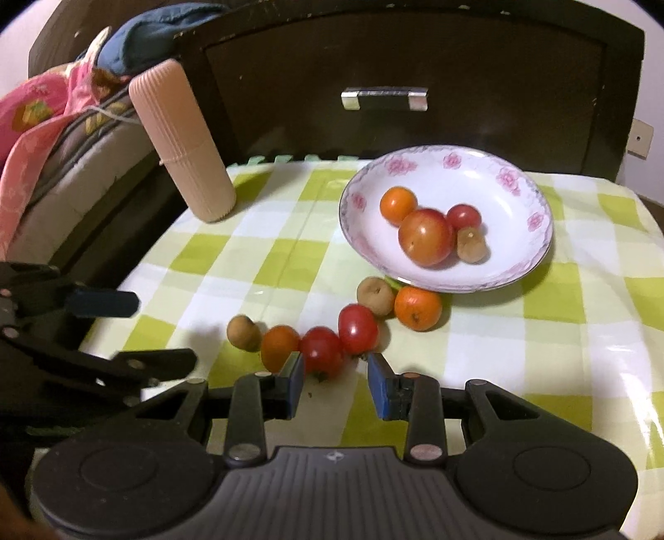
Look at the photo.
the spot at x=294, y=231 depth value: 30 cm
the spot at x=272, y=45 z distance from camera: 27 cm
the spot at x=279, y=26 distance from lens: 25 cm
depth of the spot at x=529, y=80: 20 cm
point-to-point distance the spot at x=294, y=231–the spot at x=279, y=26: 24 cm
line length the spot at x=272, y=45 to the spot at x=529, y=80: 28 cm
the spot at x=190, y=207 depth (from camera): 32 cm
the spot at x=464, y=408 depth estimate: 8 cm
